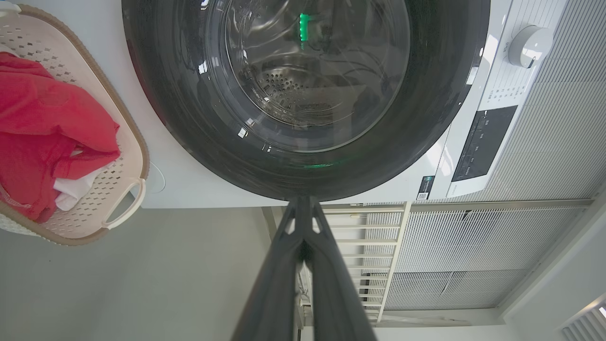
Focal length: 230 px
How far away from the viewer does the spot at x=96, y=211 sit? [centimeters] 38.3 cm
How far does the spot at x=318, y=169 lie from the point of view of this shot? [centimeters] 46.7 cm
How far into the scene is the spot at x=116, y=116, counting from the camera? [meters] 0.399 m
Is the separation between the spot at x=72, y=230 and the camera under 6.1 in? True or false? false
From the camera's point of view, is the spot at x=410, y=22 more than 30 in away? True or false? false
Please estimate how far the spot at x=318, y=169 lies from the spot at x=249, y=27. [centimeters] 27.1 cm
